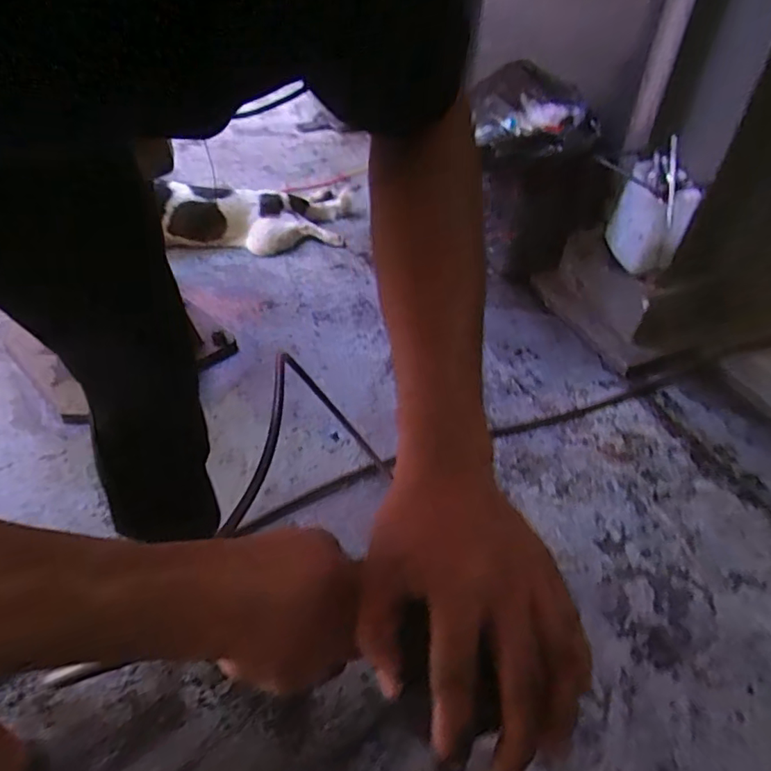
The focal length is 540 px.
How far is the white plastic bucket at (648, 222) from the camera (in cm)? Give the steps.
Edge pixels: (679, 167), (627, 272)
Actual size ≈ 25.4 cm
Size in the image = √((679 − 627)² + (272 − 167)²) = 117 px
Distance = focal length × actual size / size in the image = 540 × 25.4 / 117 = 117.2 cm
